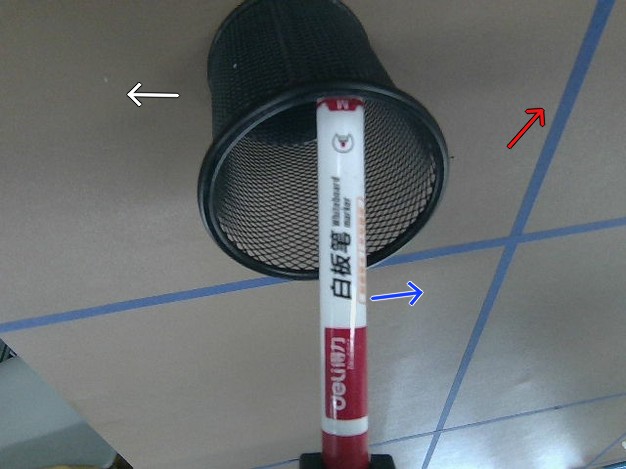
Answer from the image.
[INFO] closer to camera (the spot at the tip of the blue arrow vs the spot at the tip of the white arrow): The spot at the tip of the white arrow.
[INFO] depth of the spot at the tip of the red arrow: 284 millimeters.
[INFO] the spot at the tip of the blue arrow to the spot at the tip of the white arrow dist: 285 millimeters.
